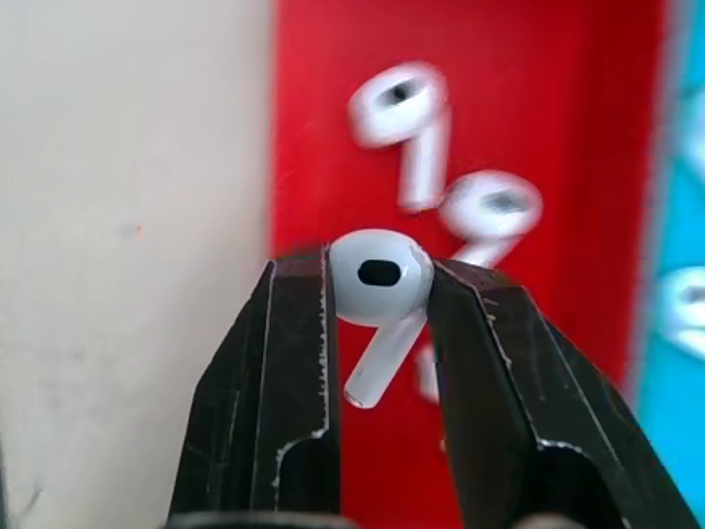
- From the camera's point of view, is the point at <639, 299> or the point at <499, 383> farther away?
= point at <639, 299>
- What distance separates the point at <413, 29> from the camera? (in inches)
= 5.5
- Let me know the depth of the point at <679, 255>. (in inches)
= 6.5
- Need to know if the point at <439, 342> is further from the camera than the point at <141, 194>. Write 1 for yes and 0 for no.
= 0
